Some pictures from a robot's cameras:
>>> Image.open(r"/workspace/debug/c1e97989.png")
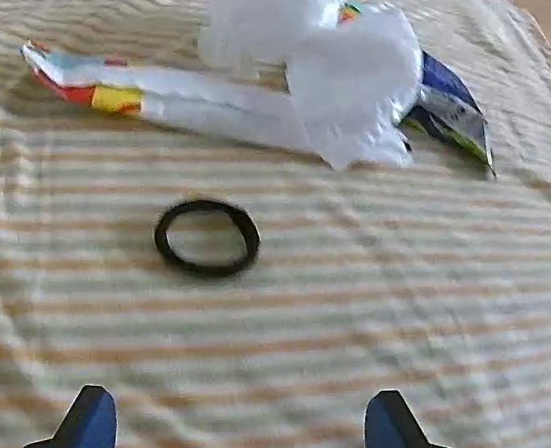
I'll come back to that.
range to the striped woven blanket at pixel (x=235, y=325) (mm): 185
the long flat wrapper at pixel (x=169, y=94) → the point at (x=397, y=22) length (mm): 117
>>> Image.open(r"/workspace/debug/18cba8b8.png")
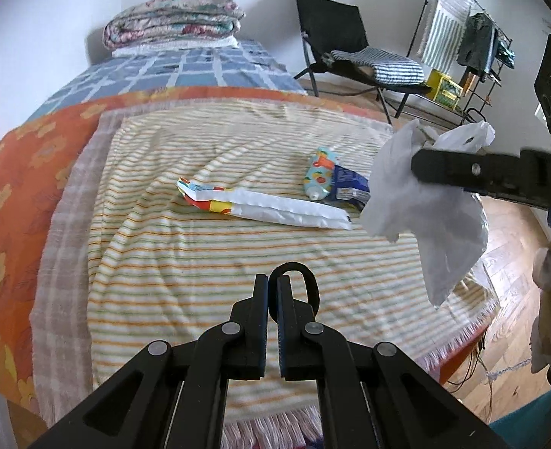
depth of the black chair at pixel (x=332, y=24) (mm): 1082
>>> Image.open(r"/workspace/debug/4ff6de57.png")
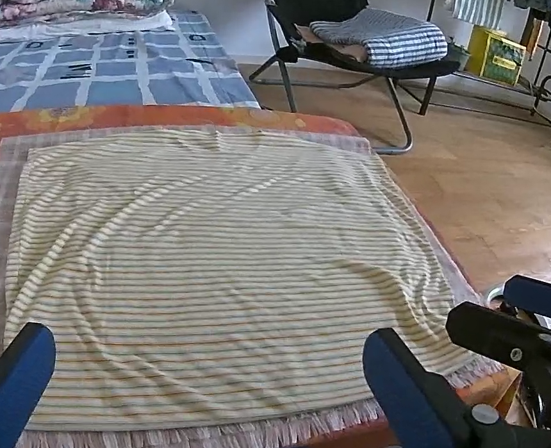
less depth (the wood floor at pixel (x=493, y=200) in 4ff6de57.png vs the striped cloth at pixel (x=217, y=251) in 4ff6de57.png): striped cloth
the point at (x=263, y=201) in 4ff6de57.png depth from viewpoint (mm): 532
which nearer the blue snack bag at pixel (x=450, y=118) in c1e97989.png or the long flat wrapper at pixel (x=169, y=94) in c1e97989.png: long flat wrapper
